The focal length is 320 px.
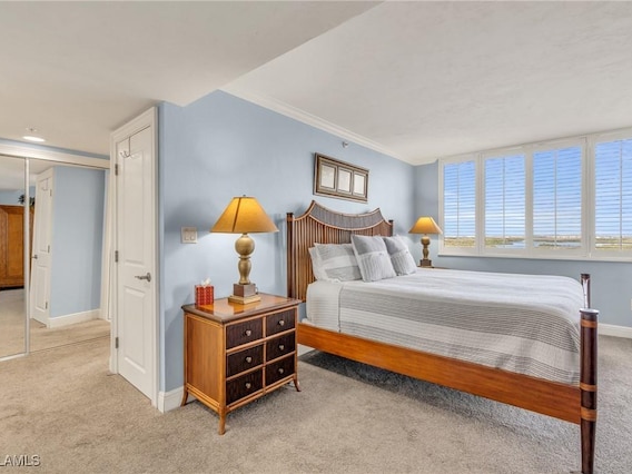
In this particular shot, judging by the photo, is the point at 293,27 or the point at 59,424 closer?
the point at 293,27

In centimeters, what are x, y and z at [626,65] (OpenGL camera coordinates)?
(227, 125, -228)

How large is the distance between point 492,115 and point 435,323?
2.36 meters

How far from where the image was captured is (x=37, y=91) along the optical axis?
6.84ft

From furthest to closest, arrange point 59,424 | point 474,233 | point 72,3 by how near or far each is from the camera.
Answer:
point 474,233
point 59,424
point 72,3

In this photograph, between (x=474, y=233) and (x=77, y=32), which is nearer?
(x=77, y=32)

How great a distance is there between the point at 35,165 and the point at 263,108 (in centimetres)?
254

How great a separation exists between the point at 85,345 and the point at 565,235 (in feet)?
19.2

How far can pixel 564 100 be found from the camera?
2890mm

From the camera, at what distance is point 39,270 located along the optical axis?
11.5ft

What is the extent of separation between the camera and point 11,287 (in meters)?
3.22

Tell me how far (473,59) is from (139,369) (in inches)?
132

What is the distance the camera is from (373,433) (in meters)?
1.91

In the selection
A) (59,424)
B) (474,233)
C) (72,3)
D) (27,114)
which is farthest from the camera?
(474,233)

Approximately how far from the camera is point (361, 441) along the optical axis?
1840 millimetres

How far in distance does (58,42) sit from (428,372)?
9.29 feet

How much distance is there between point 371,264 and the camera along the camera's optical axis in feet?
10.3

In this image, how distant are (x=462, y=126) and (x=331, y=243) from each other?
6.62 ft

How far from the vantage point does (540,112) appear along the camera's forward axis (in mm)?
3189

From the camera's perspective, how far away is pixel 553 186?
13.4 ft

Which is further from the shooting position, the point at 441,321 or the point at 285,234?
the point at 285,234

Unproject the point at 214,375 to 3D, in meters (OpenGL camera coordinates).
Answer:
(-0.65, -0.89, -2.04)

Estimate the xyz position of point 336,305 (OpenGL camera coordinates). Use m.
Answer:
(0.18, -0.60, -2.75)
